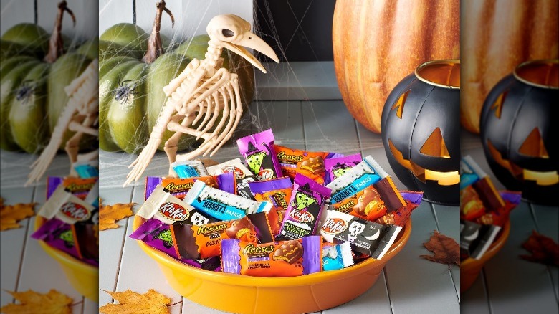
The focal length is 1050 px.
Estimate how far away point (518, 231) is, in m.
0.64
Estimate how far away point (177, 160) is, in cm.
116.4
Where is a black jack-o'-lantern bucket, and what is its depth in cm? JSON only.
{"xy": [426, 130], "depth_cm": 114.5}
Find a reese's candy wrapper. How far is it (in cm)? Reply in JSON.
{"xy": [272, 257], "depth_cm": 103.0}
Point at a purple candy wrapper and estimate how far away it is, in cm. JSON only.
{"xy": [165, 243], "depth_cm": 108.1}
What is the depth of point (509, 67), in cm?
62.6
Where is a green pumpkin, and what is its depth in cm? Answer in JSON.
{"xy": [149, 92], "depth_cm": 111.7}
